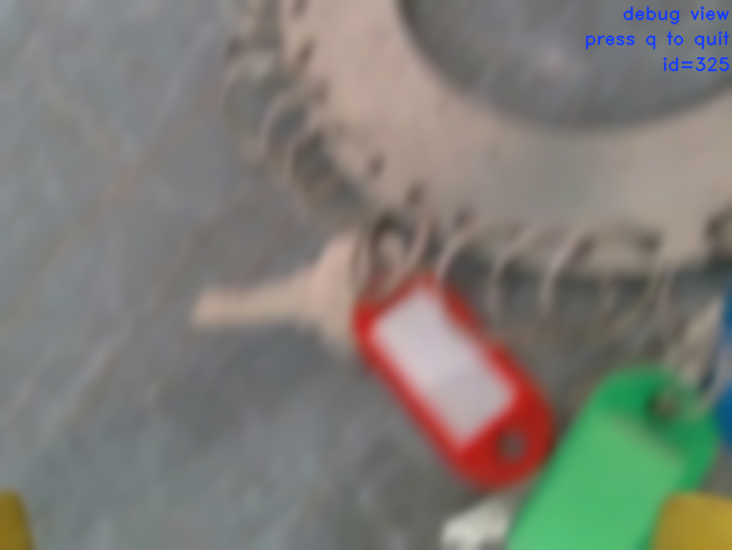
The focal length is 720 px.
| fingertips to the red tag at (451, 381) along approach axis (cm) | 4.9 |
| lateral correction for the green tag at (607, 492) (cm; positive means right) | 4.7 |
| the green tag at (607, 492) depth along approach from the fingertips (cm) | 2.7 |
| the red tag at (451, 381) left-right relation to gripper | right |
